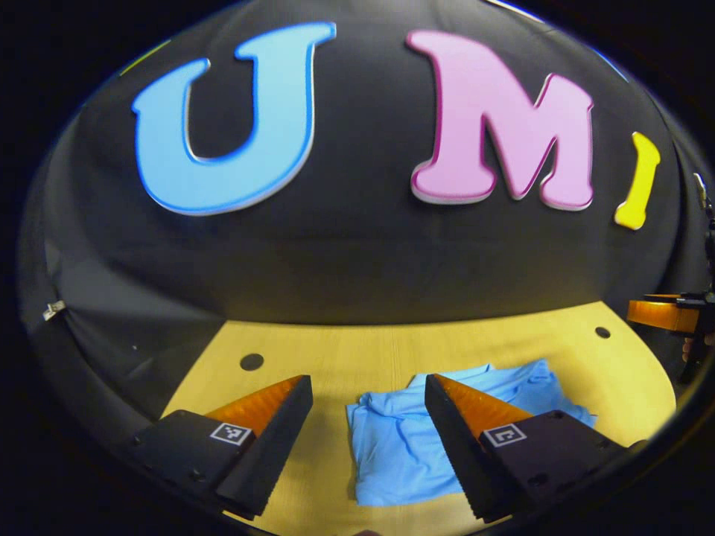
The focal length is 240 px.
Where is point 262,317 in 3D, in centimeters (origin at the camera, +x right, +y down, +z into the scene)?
(-21.1, 12.2, 48.6)

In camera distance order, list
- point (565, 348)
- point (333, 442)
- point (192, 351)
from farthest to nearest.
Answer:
point (192, 351) > point (565, 348) > point (333, 442)

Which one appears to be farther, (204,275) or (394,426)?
(204,275)

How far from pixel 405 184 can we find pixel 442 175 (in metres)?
0.048

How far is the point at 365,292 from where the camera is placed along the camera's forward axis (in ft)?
1.340

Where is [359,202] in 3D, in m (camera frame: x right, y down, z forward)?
(0.002, -0.096, 0.293)

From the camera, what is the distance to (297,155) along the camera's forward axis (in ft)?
0.803

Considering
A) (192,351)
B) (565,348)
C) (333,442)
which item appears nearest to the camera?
(333,442)

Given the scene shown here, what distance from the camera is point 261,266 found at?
14.71 inches

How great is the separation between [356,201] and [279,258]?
160 mm

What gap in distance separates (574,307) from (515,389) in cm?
39.5

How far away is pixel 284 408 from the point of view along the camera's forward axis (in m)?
0.097

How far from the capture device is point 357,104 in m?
0.211

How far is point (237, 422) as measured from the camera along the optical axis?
76 millimetres

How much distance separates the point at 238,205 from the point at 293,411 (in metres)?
0.283

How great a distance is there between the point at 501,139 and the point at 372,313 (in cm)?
39.8

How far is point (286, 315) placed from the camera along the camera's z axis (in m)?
0.474

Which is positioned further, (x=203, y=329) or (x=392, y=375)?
(x=203, y=329)

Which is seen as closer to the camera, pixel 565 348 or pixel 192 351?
pixel 565 348

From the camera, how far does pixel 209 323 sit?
0.504 m

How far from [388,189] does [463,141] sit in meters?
0.119

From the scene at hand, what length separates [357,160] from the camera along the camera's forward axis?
25.6 centimetres

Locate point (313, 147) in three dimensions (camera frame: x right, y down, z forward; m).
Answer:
(-0.053, -0.160, 0.242)
